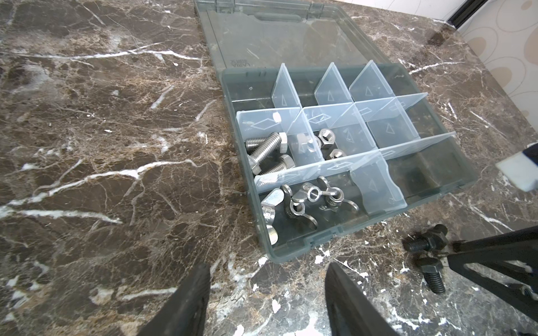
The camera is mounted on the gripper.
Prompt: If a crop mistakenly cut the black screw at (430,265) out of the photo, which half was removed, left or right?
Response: Right

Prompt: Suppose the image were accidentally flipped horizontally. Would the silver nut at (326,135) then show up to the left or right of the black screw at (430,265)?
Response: Right

